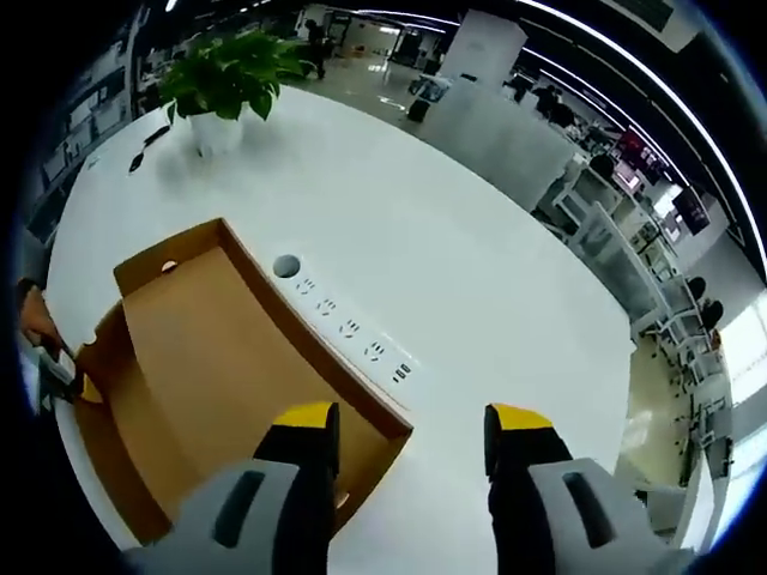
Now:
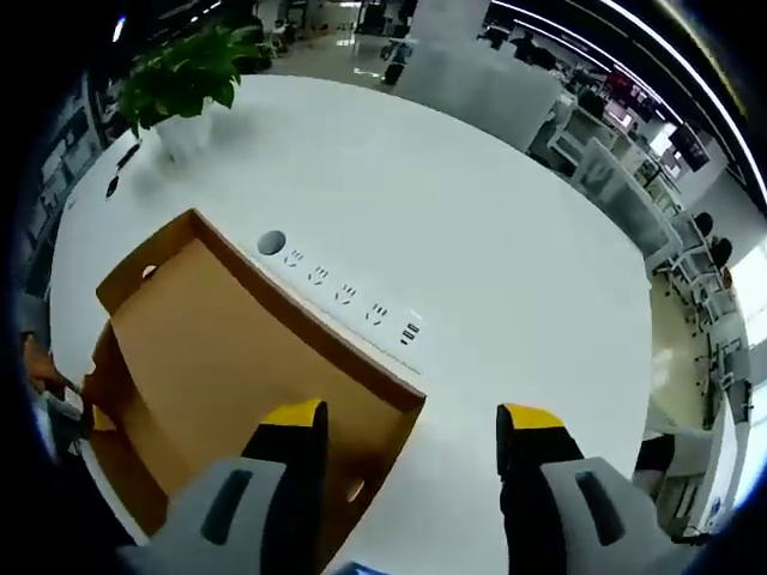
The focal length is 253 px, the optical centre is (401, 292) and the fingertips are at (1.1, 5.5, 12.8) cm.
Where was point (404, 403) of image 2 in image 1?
[391, 431]
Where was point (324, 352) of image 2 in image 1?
[324, 374]
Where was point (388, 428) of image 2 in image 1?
[374, 452]
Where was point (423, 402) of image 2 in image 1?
[409, 433]
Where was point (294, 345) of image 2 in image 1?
[297, 363]
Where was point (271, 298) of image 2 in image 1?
[282, 316]
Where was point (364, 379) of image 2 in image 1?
[358, 403]
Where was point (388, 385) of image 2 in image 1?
[380, 411]
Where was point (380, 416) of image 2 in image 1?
[368, 439]
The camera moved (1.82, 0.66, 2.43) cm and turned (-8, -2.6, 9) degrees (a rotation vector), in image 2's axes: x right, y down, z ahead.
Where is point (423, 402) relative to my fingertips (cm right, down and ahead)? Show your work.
Match in image 1: (409, 433)
Lens distortion: too large to triangulate
Estimated depth: about 16.3 cm
Right of the camera: about 1.5 cm
Down from the camera: about 7.6 cm
From the fingertips = (right, down, depth) - fingertips = (1.5, 7.6, 16.3) - (1.1, 5.5, 12.8) = (0.4, 2.1, 3.5) cm
Would closing now pinch that exact spot? no
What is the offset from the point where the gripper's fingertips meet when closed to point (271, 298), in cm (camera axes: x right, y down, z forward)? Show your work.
Match in image 1: (282, 316)
Lens distortion: too large to triangulate
Estimated depth: about 18.4 cm
Right of the camera: about -10.5 cm
Down from the camera: about 0.5 cm
From the fingertips = (right, down, depth) - fingertips = (-10.5, 0.5, 18.4) - (1.1, 5.5, 12.8) = (-11.6, -5.0, 5.6) cm
Would closing now pinch that exact spot? no
